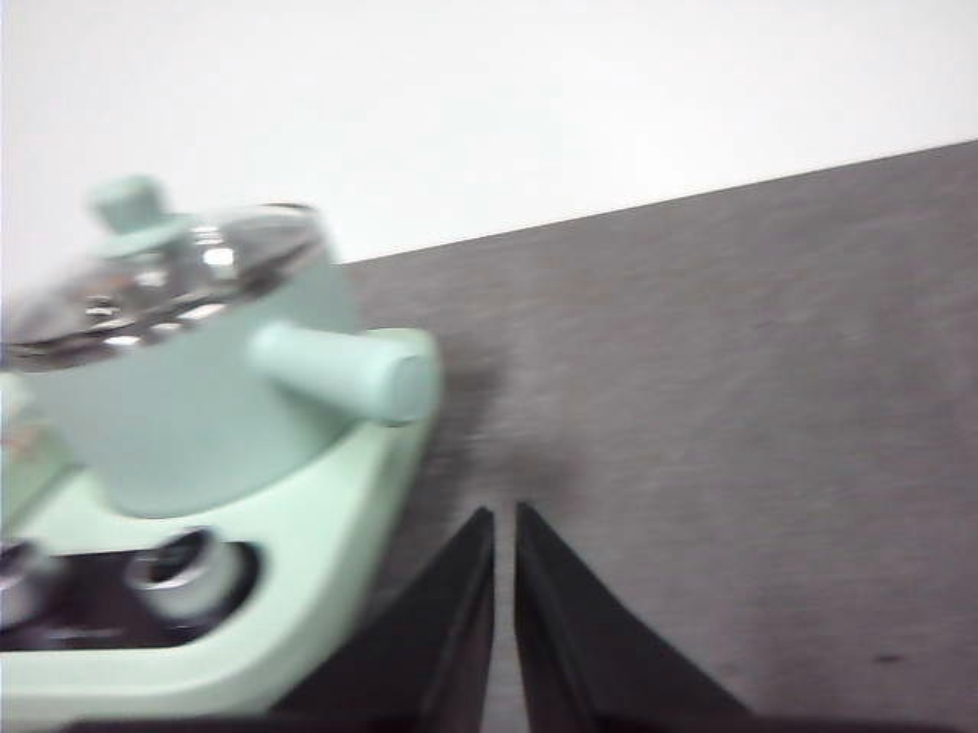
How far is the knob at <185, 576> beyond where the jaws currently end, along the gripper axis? The forward offset of the knob at <185, 576> from the gripper's fingertips along the gripper's pointing direction is 9.7 centimeters.
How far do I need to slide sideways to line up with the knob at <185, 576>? Measured sideways from the fingers, the position of the knob at <185, 576> is 11.2 centimeters left.
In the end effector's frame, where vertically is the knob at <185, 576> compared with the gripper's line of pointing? In the gripper frame, the knob at <185, 576>'s up/down displacement from the approach line is 8.6 centimeters down.
